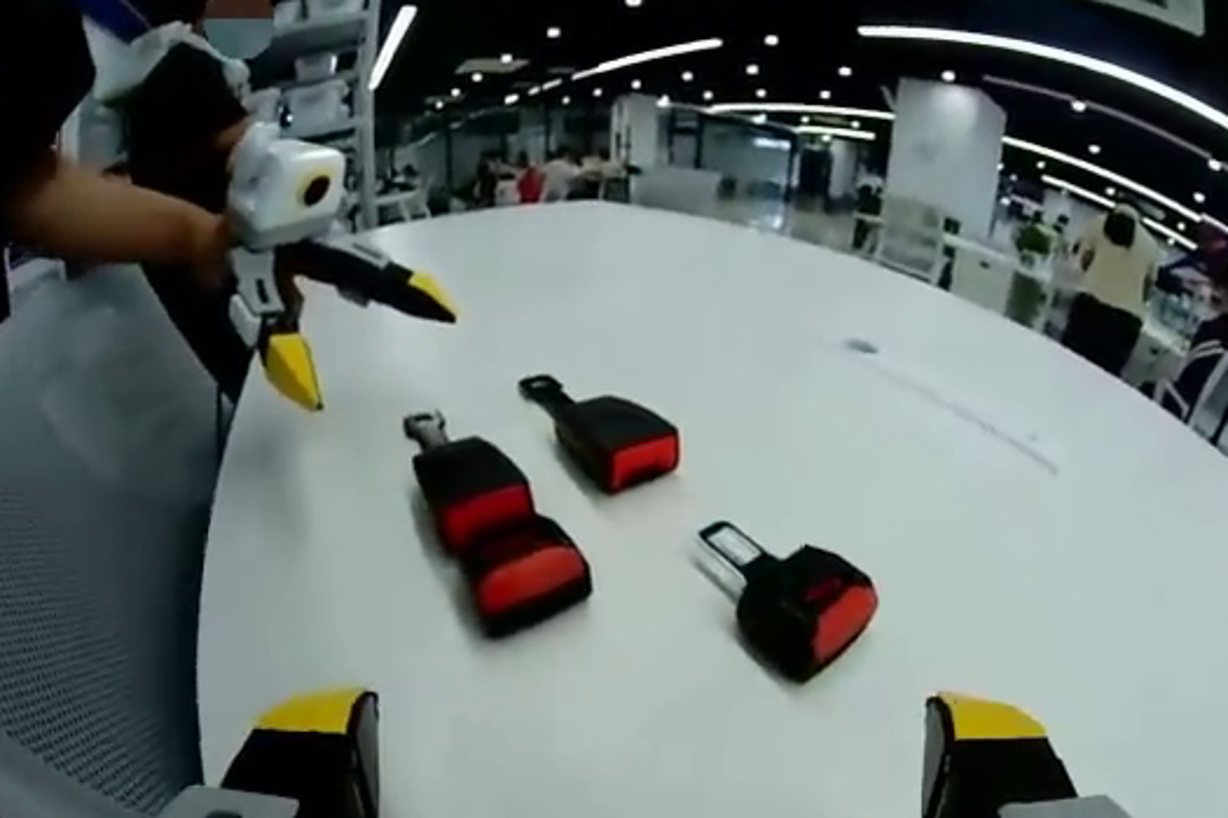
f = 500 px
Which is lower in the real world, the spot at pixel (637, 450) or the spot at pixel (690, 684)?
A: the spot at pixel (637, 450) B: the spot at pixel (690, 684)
B
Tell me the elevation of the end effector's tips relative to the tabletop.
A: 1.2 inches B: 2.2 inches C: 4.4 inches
B
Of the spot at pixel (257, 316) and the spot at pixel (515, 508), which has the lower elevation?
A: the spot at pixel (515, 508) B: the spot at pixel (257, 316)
A
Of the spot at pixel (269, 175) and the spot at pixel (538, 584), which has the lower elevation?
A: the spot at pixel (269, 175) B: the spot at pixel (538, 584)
B
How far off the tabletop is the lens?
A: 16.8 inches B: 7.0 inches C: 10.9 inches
B
